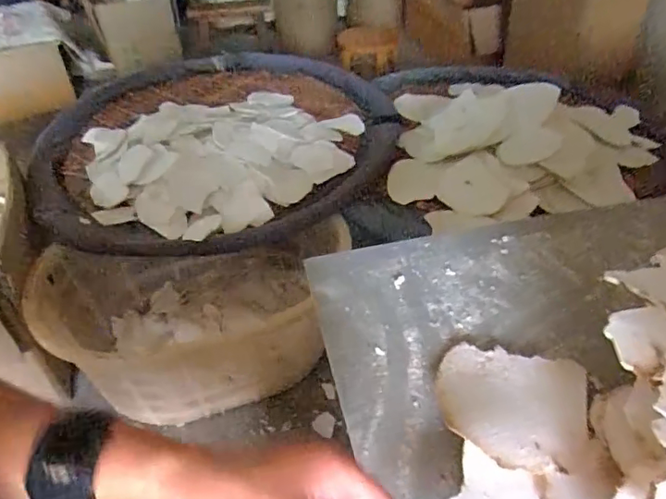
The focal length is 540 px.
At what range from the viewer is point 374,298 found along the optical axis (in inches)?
20.94

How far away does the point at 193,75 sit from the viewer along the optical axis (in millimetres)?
1806

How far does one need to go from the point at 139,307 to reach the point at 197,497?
108.5 cm

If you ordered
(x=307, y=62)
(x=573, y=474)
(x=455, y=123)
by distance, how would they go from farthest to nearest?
(x=307, y=62), (x=455, y=123), (x=573, y=474)

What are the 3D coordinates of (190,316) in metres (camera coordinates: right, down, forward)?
(-0.318, 0.149, 1.193)

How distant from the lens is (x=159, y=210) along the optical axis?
115.1 centimetres

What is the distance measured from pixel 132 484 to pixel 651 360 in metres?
0.307

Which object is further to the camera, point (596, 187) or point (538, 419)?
point (596, 187)

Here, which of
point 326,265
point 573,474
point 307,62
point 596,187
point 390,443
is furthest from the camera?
point 307,62

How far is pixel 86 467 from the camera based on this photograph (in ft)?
0.881

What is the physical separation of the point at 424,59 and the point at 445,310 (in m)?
1.958

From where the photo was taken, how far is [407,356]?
1.562 feet

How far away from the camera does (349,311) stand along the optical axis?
519mm

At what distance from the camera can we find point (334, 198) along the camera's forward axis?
116.3 cm

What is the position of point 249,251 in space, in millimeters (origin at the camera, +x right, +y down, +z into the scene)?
(-194, 5, 1240)

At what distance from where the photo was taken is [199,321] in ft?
3.901

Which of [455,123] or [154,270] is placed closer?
[455,123]

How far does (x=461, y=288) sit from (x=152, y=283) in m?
0.967

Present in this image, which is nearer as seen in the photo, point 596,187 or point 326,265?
point 326,265

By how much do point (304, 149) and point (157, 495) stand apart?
3.428 ft

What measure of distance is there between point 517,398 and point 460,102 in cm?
95.1

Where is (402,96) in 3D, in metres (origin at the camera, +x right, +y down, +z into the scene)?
(0.198, -0.433, 1.516)

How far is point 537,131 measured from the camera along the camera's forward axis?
3.551 ft
